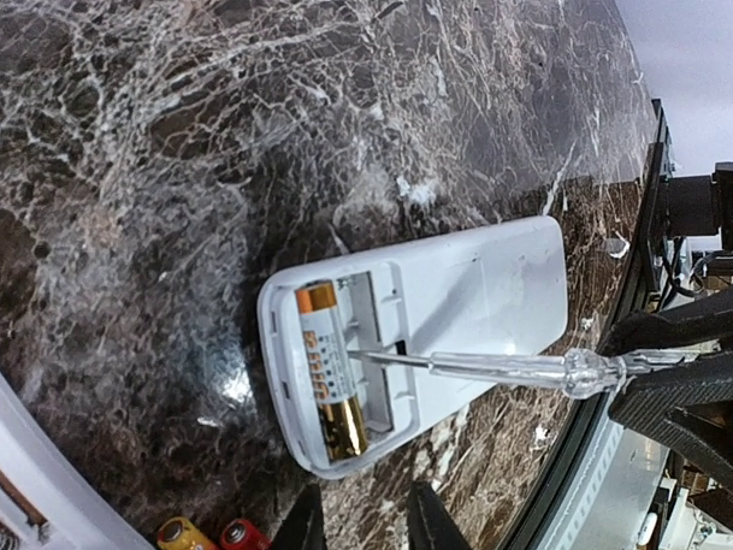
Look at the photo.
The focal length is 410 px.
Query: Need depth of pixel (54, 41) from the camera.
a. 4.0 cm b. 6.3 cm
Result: b
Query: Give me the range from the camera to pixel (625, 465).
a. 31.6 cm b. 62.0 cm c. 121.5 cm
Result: a
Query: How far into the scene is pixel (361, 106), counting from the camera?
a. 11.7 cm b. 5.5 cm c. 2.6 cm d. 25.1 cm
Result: a
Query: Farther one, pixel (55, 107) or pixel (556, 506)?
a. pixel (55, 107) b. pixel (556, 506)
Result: b
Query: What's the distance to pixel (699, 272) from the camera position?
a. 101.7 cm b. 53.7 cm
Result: b
